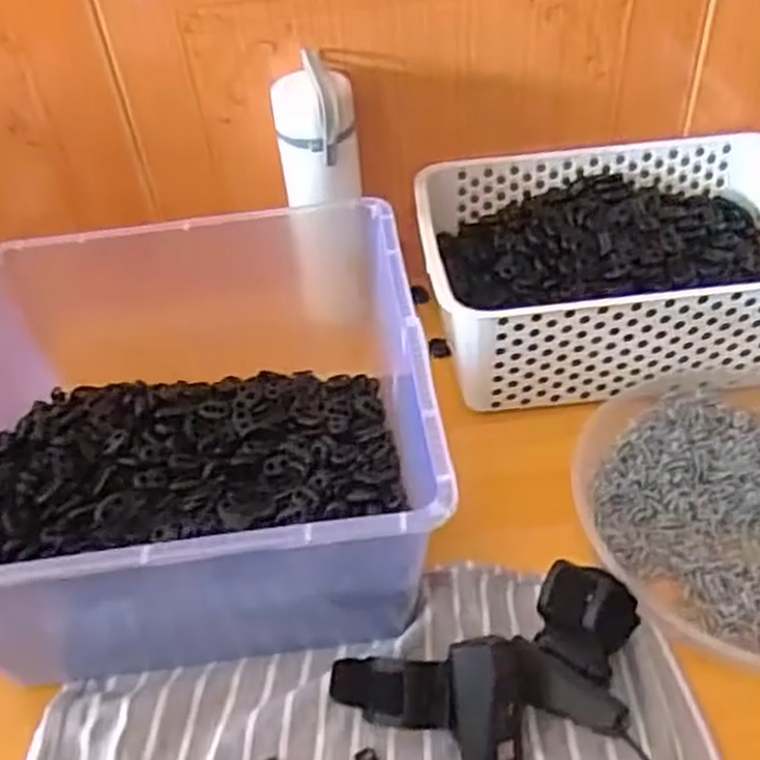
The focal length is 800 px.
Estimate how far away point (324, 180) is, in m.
0.617
